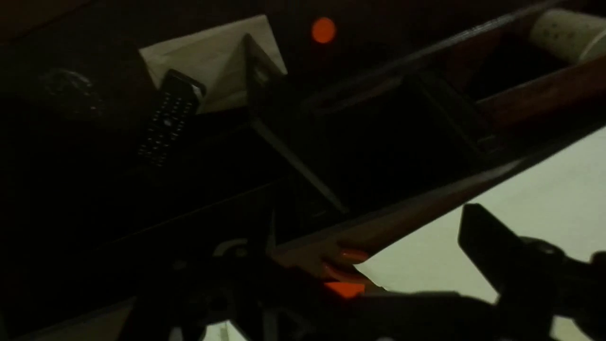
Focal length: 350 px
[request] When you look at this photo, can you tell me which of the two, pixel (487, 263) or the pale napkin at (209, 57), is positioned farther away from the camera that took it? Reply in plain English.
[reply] Of pixel (487, 263) and the pale napkin at (209, 57), the one farther from the camera is the pale napkin at (209, 57).
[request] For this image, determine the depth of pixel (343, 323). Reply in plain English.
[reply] Pixel (343, 323) lies at roughly 7.6 cm from the camera.
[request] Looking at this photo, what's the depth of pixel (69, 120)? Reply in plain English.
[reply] Seen from the camera, pixel (69, 120) lies at a depth of 50.8 cm.
